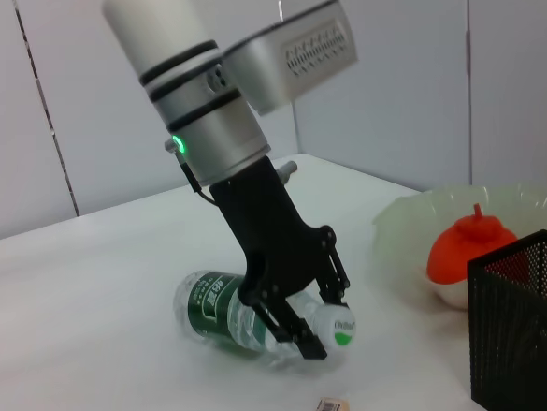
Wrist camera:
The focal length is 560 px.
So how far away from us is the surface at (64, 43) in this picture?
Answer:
Depth: 84.7 centimetres.
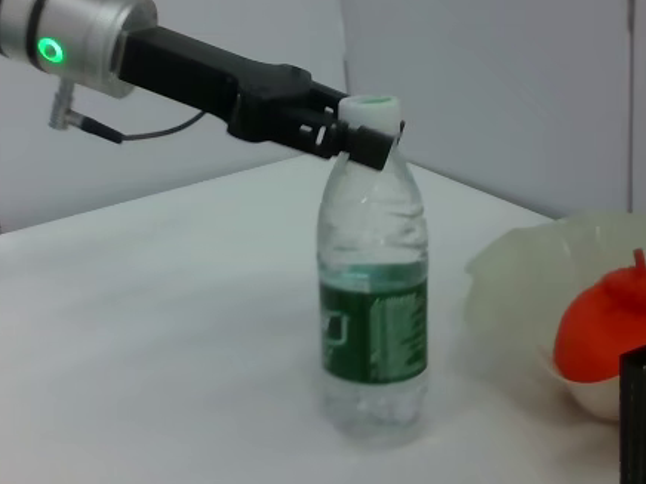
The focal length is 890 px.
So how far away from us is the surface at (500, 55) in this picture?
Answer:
Depth: 78.1 centimetres.
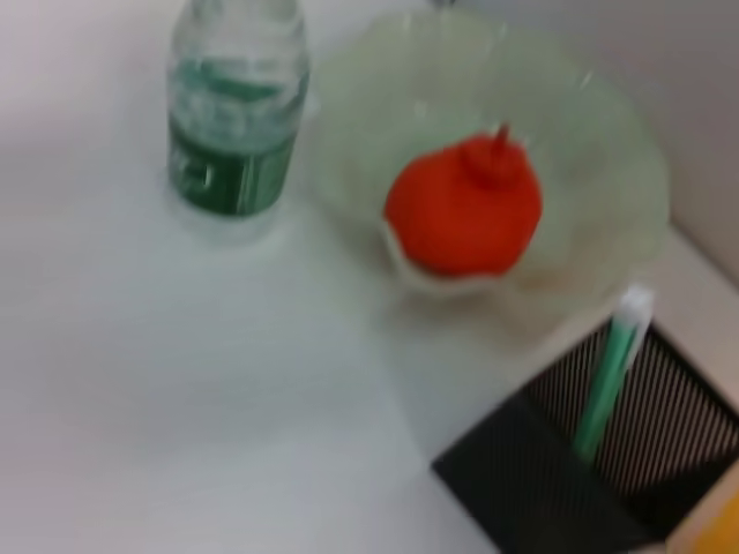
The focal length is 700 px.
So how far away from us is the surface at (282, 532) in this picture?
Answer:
Depth: 31.2 centimetres.
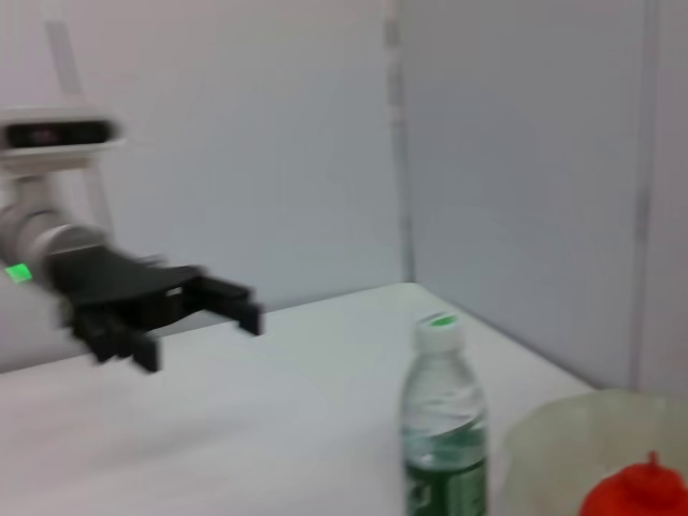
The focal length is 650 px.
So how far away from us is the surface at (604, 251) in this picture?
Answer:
Depth: 62.3 centimetres.
